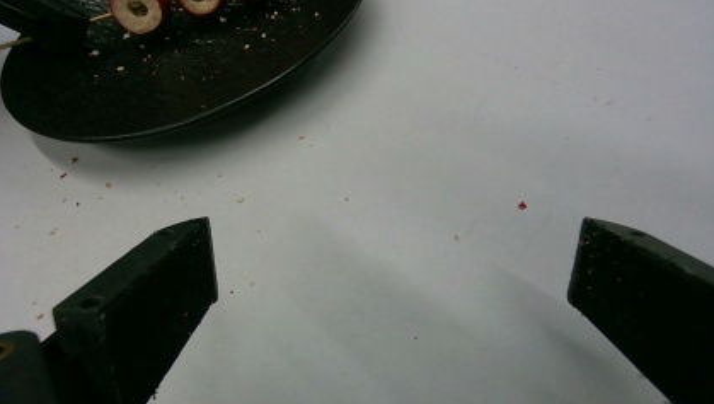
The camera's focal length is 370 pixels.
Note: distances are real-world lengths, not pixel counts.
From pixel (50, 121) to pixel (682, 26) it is 29cm.
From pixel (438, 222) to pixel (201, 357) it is 9cm.
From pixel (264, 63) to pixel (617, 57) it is 16cm.
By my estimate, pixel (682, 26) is 17cm from the camera.
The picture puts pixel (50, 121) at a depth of 17cm.
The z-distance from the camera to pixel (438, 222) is 13cm.
